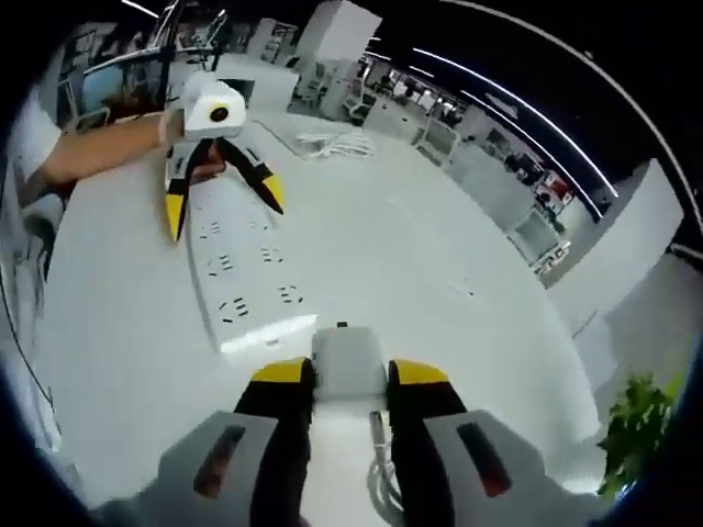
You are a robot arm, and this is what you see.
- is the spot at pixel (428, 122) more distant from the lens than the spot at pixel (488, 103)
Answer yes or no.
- No
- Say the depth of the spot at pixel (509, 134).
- 3.43 meters
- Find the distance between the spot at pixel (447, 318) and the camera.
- 0.31 meters
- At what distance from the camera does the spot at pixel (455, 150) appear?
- 1.98 meters
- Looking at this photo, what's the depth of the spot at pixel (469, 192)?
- 1.02 meters
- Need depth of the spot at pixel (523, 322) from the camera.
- 0.42 meters
